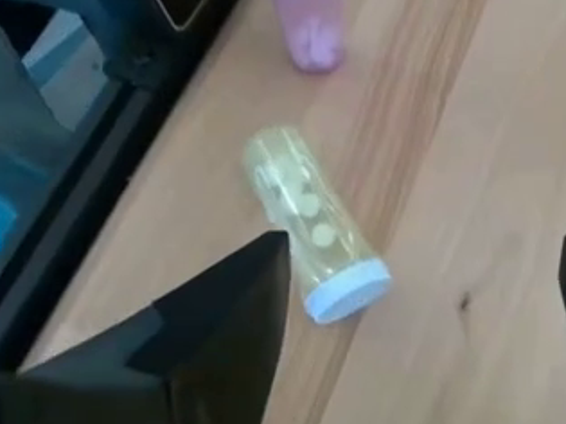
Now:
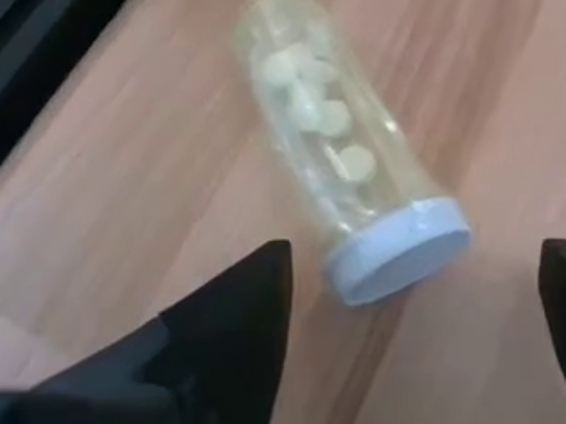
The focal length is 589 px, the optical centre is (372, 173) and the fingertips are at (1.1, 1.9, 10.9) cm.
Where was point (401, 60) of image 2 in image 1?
[351, 161]
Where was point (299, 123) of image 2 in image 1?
[285, 210]
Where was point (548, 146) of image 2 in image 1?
[443, 218]
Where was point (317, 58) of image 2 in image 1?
[297, 164]
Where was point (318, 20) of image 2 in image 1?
[296, 141]
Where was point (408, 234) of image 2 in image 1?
[354, 282]
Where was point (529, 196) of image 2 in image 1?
[430, 253]
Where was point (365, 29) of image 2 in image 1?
[326, 140]
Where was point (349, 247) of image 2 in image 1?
[318, 291]
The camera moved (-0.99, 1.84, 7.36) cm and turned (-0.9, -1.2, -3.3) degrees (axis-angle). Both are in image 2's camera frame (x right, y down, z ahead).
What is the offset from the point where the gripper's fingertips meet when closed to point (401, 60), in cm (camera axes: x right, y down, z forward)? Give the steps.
Match in image 1: (351, 161)
Lens distortion: small
With the camera's turn undone = (351, 161) rotated by (0.9, 1.2, 3.3) degrees = (364, 151)
Disparity in y = 151 - 60 = 91 px
Pixels from centre = 151 - 173 = -22 px
Depth = (focal length * move down - pixels from centre * move ahead) / disparity = (589 * 1.84 - (-22) * 7.36) / 91 = (1083.76 - (-161.92)) / 91 = 1245.68 / 91 = 13.7 cm
Right of the camera = (x - centre x) * depth / focal length = (401 - 372) * 13.7 / 589 = 0.7 cm
Down from the camera = (y - centre y) * depth / focal length = (60 - 173) * 13.7 / 589 = -2.6 cm
From the fingertips = (right, down, depth) - fingertips = (0.7, -2.6, 13.7) - (1.1, 1.9, 10.9) = (-0.4, -4.5, 2.8) cm
Is that point where the fingertips would close? no
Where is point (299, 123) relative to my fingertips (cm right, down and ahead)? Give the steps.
Match in image 1: (285, 210)
Lens distortion: small
With the camera's turn undone = (285, 210) rotated by (0.9, 1.2, 3.3) degrees = (296, 196)
Disparity in y = 196 - 123 = 73 px
Pixels from centre = 196 - 173 = 23 px
Depth = (focal length * move down - pixels from centre * move ahead) / disparity = (589 * 1.84 - 23 * 7.36) / 73 = (1083.76 - 169.28) / 73 = 914.48 / 73 = 12.5 cm
Right of the camera = (x - centre x) * depth / focal length = (299 - 372) * 12.5 / 589 = -1.5 cm
Down from the camera = (y - centre y) * depth / focal length = (123 - 173) * 12.5 / 589 = -1.1 cm
From the fingertips = (right, down, depth) - fingertips = (-1.5, -1.1, 12.5) - (1.1, 1.9, 10.9) = (-2.6, -3.0, 1.6) cm
Is that point where the fingertips would close? no
